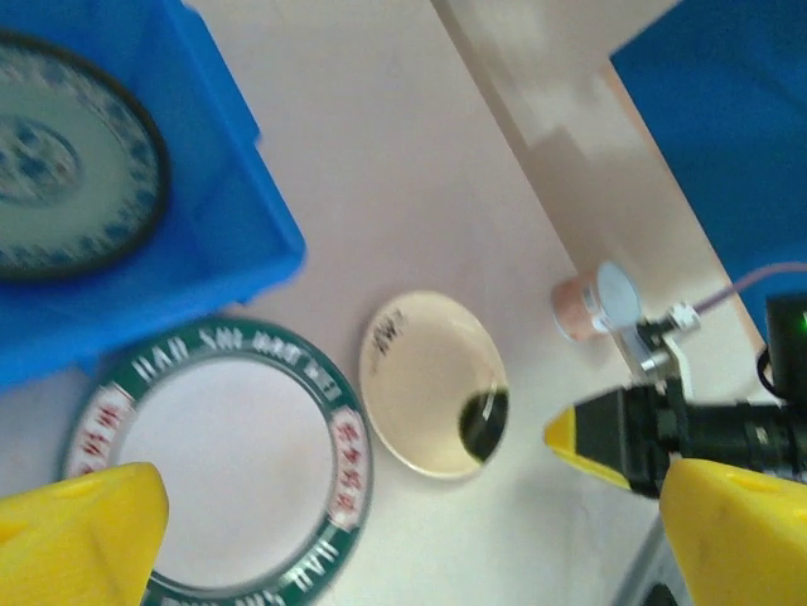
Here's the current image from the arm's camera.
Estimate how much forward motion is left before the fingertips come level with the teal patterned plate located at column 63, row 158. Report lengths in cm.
22.6
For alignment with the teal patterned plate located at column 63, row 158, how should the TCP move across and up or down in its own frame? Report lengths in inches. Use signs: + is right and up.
(-8.0, 0.9)
